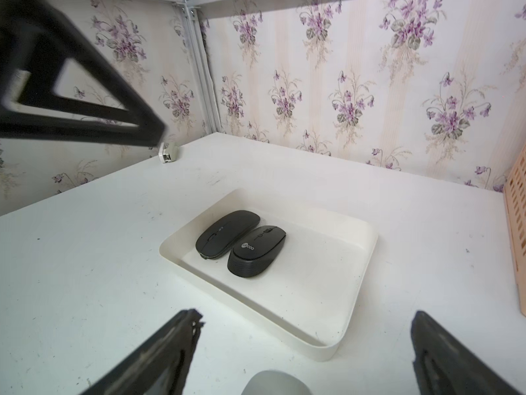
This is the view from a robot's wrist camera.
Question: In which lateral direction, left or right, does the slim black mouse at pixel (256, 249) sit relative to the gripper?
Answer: Pretty sure it's left.

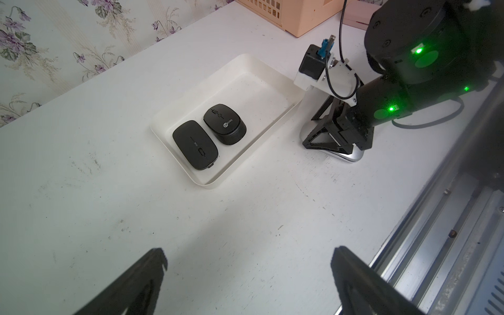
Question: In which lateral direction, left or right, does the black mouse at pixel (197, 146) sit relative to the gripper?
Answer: Pretty sure it's left.

